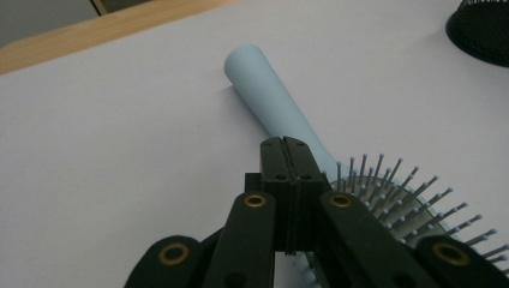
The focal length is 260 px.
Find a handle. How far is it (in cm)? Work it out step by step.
Pixel: (268, 99)
Edges: (264, 127), (297, 105)
Span in the image = sqrt((297 - 264)**2 + (127 - 105)**2) = 40 px
Actual span ~ 2.5 cm
Distance from the camera = focal length * actual span / span in the image = 260 * 2.5 / 40 = 16.2 cm
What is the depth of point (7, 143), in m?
0.180
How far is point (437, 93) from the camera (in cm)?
18.4
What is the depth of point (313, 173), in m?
0.082
